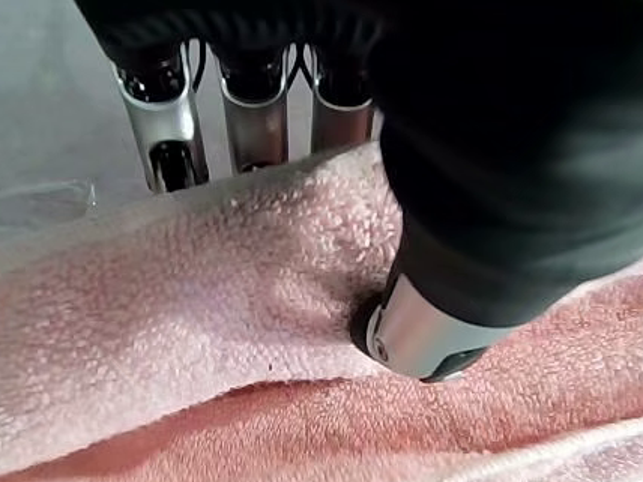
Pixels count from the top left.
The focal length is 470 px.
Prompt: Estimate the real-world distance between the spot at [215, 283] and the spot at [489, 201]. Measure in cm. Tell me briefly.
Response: Close to 8.1 centimetres.

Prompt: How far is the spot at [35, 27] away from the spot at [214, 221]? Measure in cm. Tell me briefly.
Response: Roughly 13.5 centimetres in a straight line.

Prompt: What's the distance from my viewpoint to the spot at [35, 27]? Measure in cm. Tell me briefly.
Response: Approximately 19.5 centimetres.

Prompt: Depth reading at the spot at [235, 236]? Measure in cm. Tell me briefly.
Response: Depth: 12.2 centimetres.

